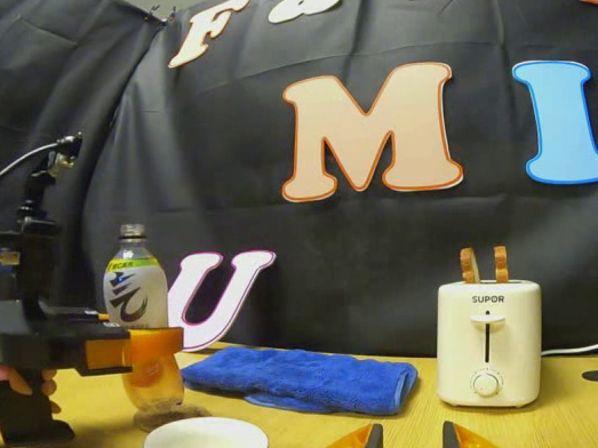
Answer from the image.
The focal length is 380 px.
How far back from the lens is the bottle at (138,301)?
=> 33.9 centimeters
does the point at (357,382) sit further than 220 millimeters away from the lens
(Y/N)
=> Y
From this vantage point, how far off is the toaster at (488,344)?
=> 35.0 centimeters
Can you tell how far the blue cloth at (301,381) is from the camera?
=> 45.3 centimeters
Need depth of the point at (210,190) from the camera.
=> 95.3 centimeters
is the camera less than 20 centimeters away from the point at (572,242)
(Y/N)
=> N
